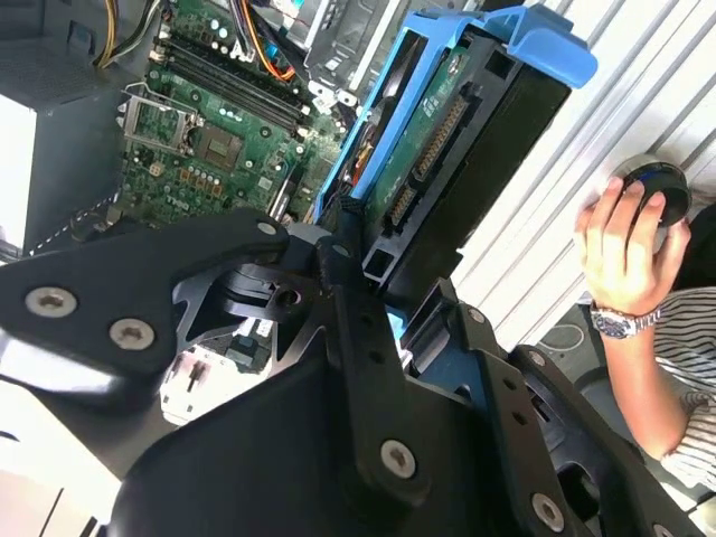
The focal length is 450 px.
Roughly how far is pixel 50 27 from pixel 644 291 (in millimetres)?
640

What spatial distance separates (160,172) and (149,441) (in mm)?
466

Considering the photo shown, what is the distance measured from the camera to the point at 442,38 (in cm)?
13.6

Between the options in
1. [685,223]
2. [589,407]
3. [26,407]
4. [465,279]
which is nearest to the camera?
[26,407]

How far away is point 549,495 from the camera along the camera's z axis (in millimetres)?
71

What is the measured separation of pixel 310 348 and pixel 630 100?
1.518 feet

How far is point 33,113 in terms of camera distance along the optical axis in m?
0.312

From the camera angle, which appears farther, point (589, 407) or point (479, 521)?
point (589, 407)

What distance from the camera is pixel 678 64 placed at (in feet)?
1.320

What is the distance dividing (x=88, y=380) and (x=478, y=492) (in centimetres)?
6.2

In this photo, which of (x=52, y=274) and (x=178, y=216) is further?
(x=178, y=216)

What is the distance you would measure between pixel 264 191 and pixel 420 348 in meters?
0.386

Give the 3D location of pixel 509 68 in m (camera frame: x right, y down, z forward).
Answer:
(0.038, -0.049, 0.109)

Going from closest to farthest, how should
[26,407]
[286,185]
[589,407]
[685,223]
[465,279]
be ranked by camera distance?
[26,407]
[589,407]
[286,185]
[685,223]
[465,279]

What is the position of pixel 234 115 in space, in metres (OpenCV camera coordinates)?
(-0.121, -0.150, 0.440)

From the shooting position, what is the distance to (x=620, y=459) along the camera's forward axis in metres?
0.090

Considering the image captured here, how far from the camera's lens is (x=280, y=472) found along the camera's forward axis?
2.43 inches

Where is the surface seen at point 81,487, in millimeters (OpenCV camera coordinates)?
(-39, 31, 62)

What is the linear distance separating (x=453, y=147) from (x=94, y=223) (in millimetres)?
454

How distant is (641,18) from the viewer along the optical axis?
1.269ft

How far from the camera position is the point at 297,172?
0.459 m

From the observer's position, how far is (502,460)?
0.240 ft
